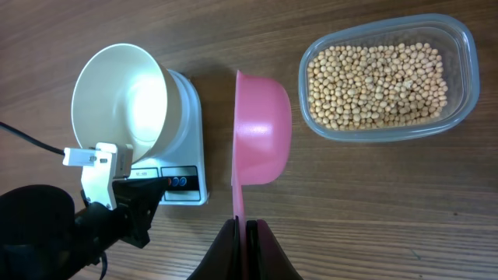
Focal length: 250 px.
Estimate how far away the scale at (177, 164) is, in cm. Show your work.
Physical span ≈ 17.8 cm
Opposite edges: (161, 204), (199, 101)
Span in pixels = √((199 - 161)² + (204 - 101)²) = 110 px
Distance from the camera = focal length · physical span / span in pixels = 250 · 17.8 / 110 = 40.5 cm
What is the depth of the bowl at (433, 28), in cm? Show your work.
Physical span ≈ 12.3 cm
Opposite edges: (380, 21), (397, 140)
Span in pixels = √((397 - 380)² + (140 - 21)²) = 120 px
Distance from the camera = focal length · physical span / span in pixels = 250 · 12.3 / 120 = 25.6 cm
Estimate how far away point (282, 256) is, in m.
0.066
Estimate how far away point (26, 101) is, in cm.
57.1
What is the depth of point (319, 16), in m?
0.349
